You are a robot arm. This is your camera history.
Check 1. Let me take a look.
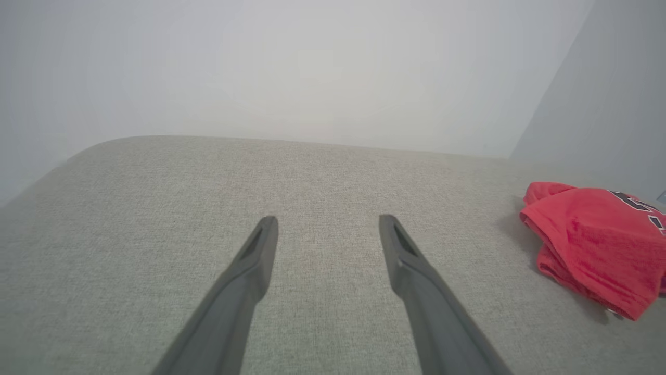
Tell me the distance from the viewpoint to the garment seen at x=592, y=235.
9.4 inches.

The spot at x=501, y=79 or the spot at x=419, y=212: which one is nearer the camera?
The spot at x=419, y=212.

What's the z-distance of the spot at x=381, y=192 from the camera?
12.8 inches.

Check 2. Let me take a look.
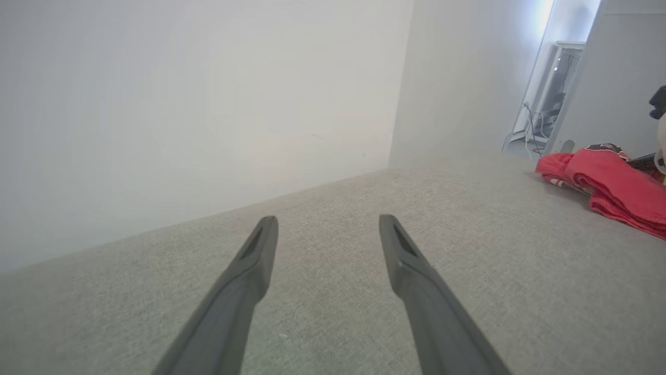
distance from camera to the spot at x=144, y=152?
14.6 inches.

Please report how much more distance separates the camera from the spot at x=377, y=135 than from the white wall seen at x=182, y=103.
11.4 inches.

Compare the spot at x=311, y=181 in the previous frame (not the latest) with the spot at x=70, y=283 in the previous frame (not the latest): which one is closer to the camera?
The spot at x=70, y=283 in the previous frame (not the latest).

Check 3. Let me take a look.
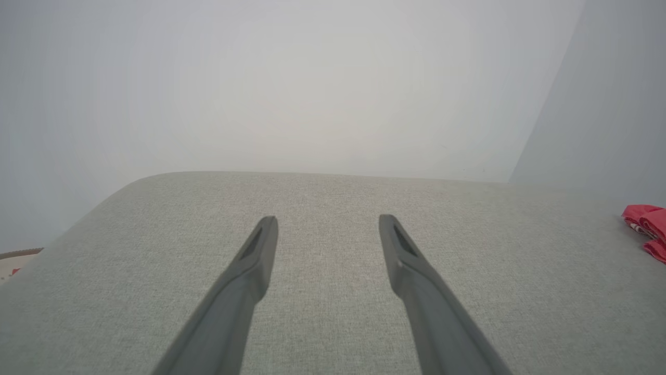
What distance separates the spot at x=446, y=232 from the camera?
13.7 inches.

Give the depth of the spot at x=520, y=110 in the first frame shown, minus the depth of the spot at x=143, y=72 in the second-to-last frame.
13.6 inches.

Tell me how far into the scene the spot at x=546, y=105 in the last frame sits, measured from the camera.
27.5 inches.

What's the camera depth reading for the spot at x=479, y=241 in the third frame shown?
13.3 inches.

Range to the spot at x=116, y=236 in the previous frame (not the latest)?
15.1 inches.

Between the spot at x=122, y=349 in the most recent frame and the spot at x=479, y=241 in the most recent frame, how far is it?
15.6 inches.

